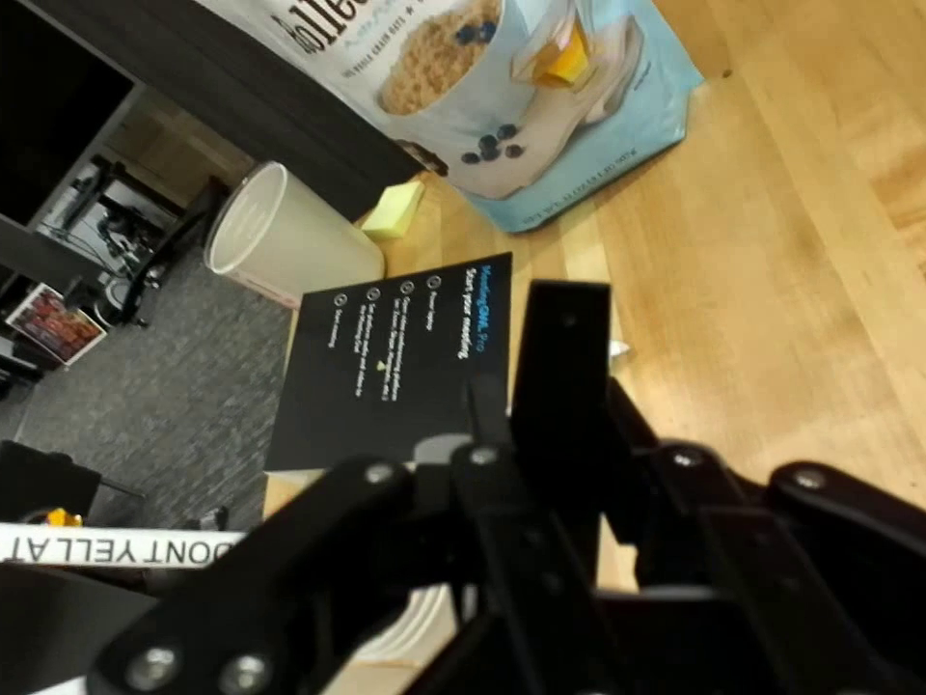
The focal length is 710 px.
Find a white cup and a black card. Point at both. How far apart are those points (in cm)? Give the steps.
White cup: at (287, 247), depth ≈ 54.1 cm
Black card: at (399, 336), depth ≈ 50.3 cm
Gap across the image ≈ 11.0 cm
Depth gap = 54.1 - 50.3 = 3.8 cm
Total distance = sqrt(gap across the image^2 + depth gap^2) = sqrt(11.0^2 + 3.8^2) = 11.6 cm
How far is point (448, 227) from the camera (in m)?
0.58
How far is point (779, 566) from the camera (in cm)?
9.1
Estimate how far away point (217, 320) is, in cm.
398.9
